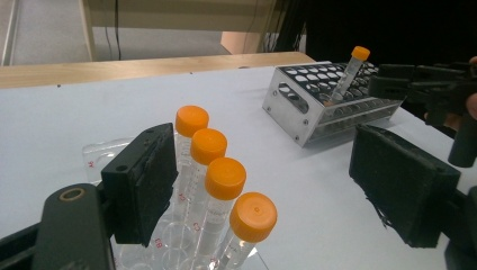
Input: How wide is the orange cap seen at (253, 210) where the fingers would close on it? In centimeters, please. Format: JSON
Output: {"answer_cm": 2.0}
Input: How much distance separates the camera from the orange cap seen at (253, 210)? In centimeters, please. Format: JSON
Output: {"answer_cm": 11.2}
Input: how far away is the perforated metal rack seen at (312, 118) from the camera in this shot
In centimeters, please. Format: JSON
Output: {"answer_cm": 32.2}
